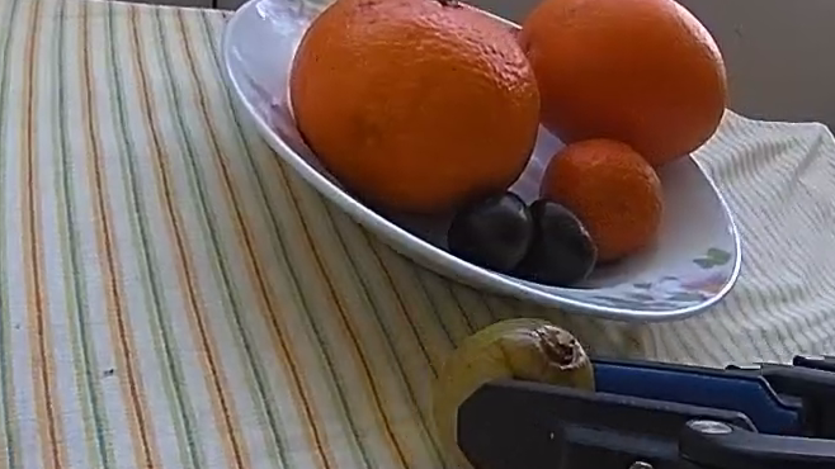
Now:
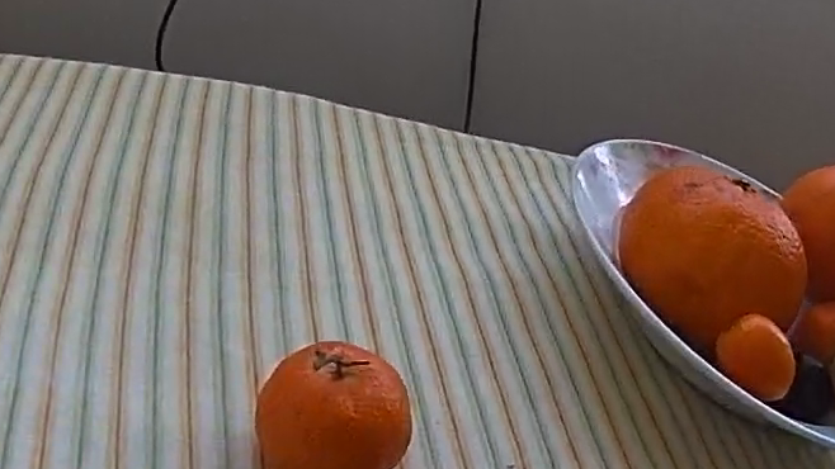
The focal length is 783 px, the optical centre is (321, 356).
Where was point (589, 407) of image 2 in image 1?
[237, 289]
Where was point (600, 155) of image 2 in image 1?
out of view
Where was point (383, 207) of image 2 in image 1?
[15, 87]
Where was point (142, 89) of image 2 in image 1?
out of view
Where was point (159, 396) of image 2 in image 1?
out of view
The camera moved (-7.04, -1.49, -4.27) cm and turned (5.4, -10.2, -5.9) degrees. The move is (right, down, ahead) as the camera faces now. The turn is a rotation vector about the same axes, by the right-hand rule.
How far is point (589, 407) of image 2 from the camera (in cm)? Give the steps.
Match in image 1: (237, 289)
Lens distortion: too large to triangulate
Depth ≈ 23.8 cm
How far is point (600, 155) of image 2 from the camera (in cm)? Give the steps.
Match in image 1: out of view, so can't triangulate
Depth ≈ 30.0 cm
